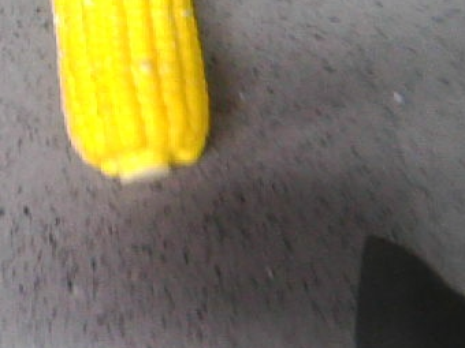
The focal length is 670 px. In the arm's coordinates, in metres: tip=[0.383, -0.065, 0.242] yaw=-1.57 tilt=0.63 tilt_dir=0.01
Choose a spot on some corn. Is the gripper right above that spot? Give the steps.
Corn: pixel (125, 25)
Spot straight below the gripper: (158, 316)
Offset right in the picture ≈ -0.008 m
Offset up in the picture ≈ 0.091 m
Picture right, in the arm's axes = (cos(yaw), sin(yaw)) = (cos(-1.57), sin(-1.57)) = (0.001, -1.000)
Picture up, in the arm's axes = (-sin(yaw), cos(yaw)) = (1.000, 0.001)
Move = offset right × picture right + offset up × picture up = -0.008 × (0.001, -1.000) + 0.091 × (1.000, 0.001) = (0.091, 0.008) m
Goal = tip + move = (0.383, -0.065) + (0.091, 0.008) = (0.474, -0.057) m
Length of the move = √(0.091² + 0.008²) = 0.091 m
Lined up (within 0.02 m)? 0.091 ≥ 0.02, so no
